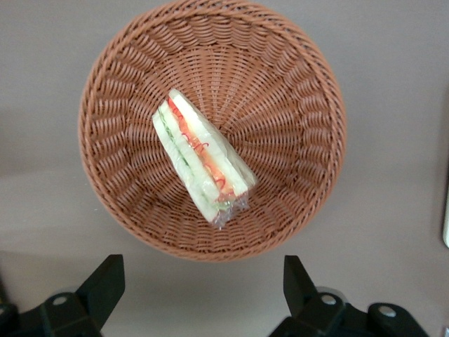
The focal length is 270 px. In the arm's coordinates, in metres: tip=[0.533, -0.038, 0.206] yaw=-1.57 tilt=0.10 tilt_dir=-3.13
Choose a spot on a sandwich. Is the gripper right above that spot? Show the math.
Sandwich: pixel (203, 165)
Going straight down, the gripper lands at: (211, 206)
Offset right in the image ≈ -0.008 m
Offset up in the image ≈ 0.032 m
Image right, in the arm's axes = (cos(yaw), sin(yaw)) = (cos(-1.57), sin(-1.57)) = (0.001, -1.000)
Image up, in the arm's axes = (-sin(yaw), cos(yaw)) = (1.000, 0.001)
Move = offset right × image right + offset up × image up = -0.008 × (0.001, -1.000) + 0.032 × (1.000, 0.001) = (0.032, 0.008) m
Target = tip + move = (0.533, -0.038) + (0.032, 0.008) = (0.565, -0.030) m
Distance to move = √(0.032² + 0.008²) = 0.033 m
Lined up (within 0.02 m)? 0.033 ≥ 0.02, so no
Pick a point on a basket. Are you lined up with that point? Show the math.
Basket: pixel (112, 126)
Going straight down, the gripper lands at: (211, 206)
Offset right in the image ≈ -0.119 m
Offset up in the image ≈ 0.062 m
Image right, in the arm's axes = (cos(yaw), sin(yaw)) = (cos(-1.57), sin(-1.57)) = (0.001, -1.000)
Image up, in the arm's axes = (-sin(yaw), cos(yaw)) = (1.000, 0.001)
Move = offset right × image right + offset up × image up = -0.119 × (0.001, -1.000) + 0.062 × (1.000, 0.001) = (0.062, 0.119) m
Target = tip + move = (0.533, -0.038) + (0.062, 0.119) = (0.595, 0.081) m
Distance to move = √(0.062² + 0.119²) = 0.134 m
Lined up (within 0.02 m)? 0.134 ≥ 0.02, so no
